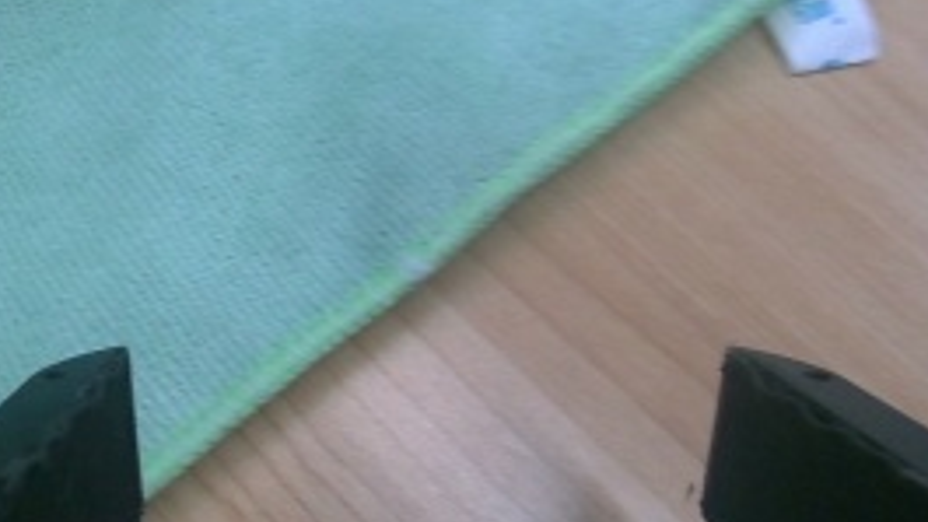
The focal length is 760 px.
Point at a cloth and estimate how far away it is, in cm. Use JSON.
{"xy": [194, 152], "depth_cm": 14.6}
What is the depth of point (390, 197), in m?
0.138
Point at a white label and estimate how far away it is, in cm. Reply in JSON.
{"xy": [824, 19], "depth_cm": 16.7}
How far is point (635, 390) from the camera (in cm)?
13.4
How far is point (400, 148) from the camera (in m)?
0.141
